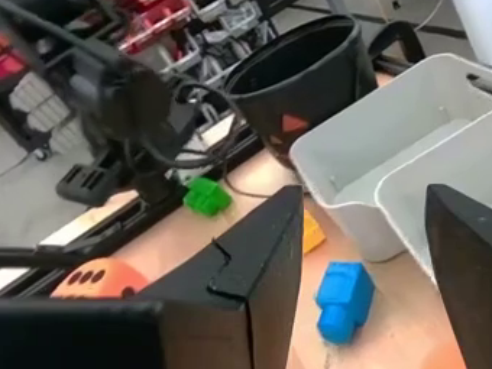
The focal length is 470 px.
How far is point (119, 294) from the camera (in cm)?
43.8
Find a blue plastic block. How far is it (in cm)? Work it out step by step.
Location: (346, 288)
Opposite edges: (333, 341), (353, 263)
Apparent size = sqrt((353 - 333)^2 + (341 - 263)^2) = 81 px
Actual size ≈ 6.0 cm
Depth = focal length * actual size / apparent size = 470 * 6.0 / 81 = 34.8 cm
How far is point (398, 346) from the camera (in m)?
0.337
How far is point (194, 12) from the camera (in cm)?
215.5
